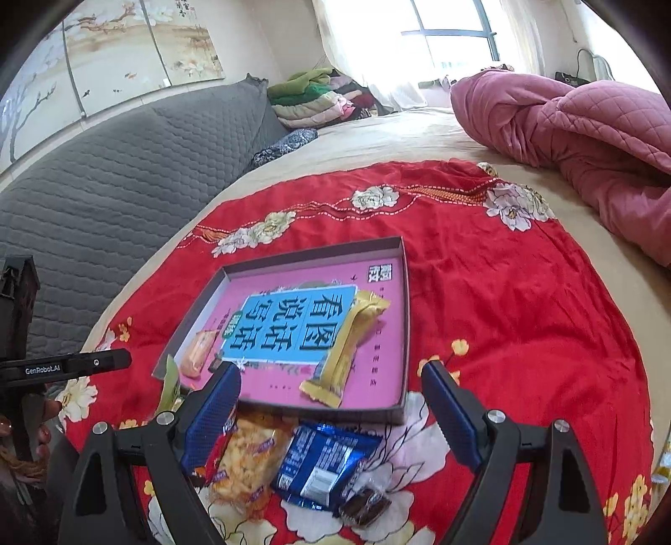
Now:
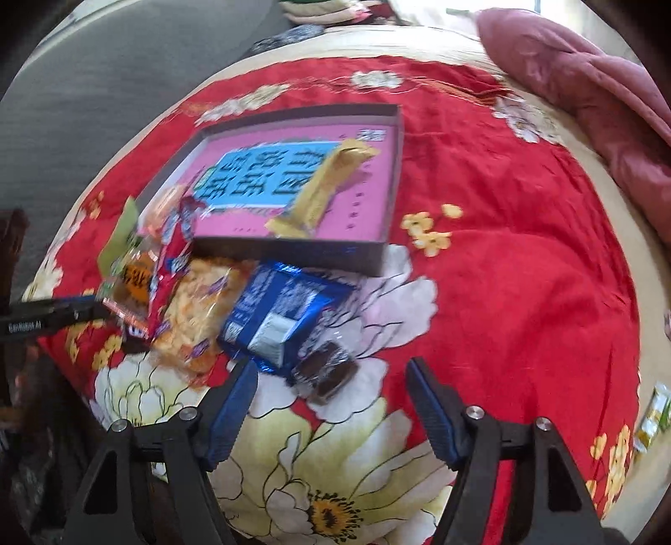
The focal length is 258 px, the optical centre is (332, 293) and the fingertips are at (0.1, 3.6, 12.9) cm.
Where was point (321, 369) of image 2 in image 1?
[361, 509]
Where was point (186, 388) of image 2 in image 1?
[245, 520]
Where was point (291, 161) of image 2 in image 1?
[311, 311]
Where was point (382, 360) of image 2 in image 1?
[409, 493]
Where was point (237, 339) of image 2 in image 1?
[289, 488]
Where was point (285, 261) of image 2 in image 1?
[321, 419]
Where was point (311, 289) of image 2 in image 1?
[347, 446]
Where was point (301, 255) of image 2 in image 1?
[335, 417]
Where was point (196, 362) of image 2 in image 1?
[255, 503]
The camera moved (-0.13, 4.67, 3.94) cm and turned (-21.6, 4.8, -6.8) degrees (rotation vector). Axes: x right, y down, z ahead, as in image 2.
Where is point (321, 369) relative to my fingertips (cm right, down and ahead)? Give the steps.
Match in image 1: (361, 509)
Lens distortion: too large to triangulate
Depth ≈ 12.7 cm
Right of the camera ≈ -0.6 cm
Down from the camera ≈ 3.9 cm
From the fingertips = (right, down, depth) - fingertips = (-0.6, 3.9, 12.7) - (0.1, 3.6, 12.9) = (-0.7, 0.3, -0.2) cm
Between the fingers? yes
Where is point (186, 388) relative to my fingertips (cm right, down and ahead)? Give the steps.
Match in image 1: (245, 520)
Lens distortion: too large to triangulate
Depth ≈ 15.1 cm
Right of the camera ≈ -10.2 cm
Down from the camera ≈ 6.7 cm
From the fingertips = (right, down, depth) - fingertips = (-10.2, 6.7, 15.1) - (0.1, 3.6, 12.9) = (-10.3, 3.1, 2.2) cm
Between the fingers? no
